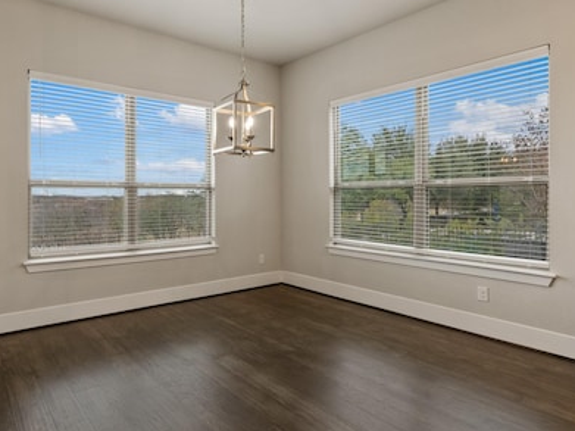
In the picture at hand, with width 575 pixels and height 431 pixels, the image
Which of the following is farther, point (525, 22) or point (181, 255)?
point (181, 255)

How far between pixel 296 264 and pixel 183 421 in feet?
11.3

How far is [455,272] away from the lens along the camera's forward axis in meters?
4.08

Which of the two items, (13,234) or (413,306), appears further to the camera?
(413,306)

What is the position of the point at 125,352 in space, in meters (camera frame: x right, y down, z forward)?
(-1.31, 1.09, 3.06)

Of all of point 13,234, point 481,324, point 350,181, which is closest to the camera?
point 13,234

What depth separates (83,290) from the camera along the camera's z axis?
3724 millimetres

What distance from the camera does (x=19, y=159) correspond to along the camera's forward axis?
3.27m

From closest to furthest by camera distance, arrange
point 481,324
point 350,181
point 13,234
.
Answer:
1. point 13,234
2. point 481,324
3. point 350,181

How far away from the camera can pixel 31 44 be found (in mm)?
3282

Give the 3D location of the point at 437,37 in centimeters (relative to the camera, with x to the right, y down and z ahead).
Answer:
(140, -173, 408)

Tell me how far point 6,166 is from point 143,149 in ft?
4.55

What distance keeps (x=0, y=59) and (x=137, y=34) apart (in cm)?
144

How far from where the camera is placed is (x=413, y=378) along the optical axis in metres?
2.96

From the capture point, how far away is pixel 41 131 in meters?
3.42

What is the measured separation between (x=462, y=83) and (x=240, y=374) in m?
3.26

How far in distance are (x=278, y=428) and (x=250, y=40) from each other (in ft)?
13.3

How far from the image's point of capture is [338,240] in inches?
199

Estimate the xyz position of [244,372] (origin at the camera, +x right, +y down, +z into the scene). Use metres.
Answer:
(-0.33, 1.11, 2.86)

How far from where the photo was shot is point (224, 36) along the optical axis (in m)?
4.43

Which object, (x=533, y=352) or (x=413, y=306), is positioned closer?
(x=533, y=352)

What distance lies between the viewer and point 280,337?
359 cm

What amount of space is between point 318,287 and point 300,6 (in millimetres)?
3254
